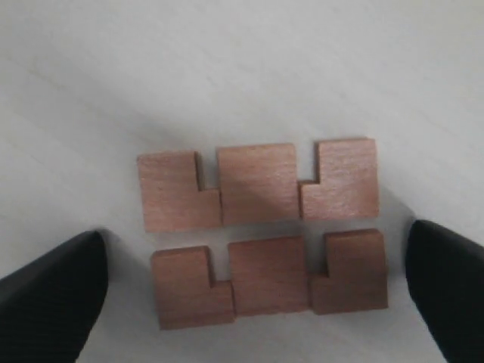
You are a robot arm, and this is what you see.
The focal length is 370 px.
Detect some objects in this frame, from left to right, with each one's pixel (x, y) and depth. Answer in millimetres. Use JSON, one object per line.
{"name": "brown wooden block", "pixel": [173, 200], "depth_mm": 118}
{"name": "brown wooden block", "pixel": [187, 295], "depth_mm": 122}
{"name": "brown wooden block", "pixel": [259, 184], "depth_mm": 119}
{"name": "brown wooden block", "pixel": [270, 276], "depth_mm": 123}
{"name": "brown wooden block", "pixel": [347, 187], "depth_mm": 118}
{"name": "brown wooden block", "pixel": [357, 280], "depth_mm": 121}

